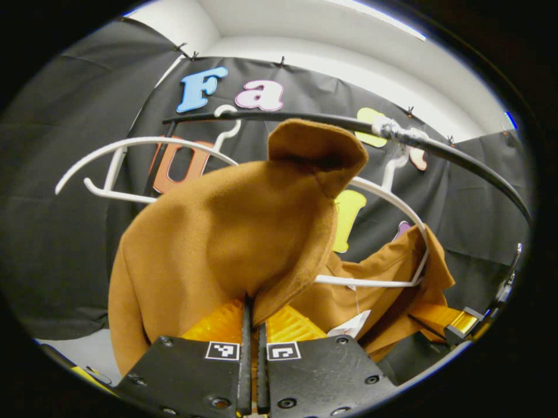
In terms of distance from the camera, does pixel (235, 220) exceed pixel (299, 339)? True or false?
true
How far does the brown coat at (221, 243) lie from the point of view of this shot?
11.0 centimeters
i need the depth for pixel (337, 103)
66.2 centimeters
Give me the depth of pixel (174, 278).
10.3 centimeters
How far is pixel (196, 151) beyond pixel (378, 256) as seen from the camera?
45.8 centimeters
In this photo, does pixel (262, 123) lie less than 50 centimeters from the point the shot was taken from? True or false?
false
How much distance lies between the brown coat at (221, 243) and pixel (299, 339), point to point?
8.0 centimeters
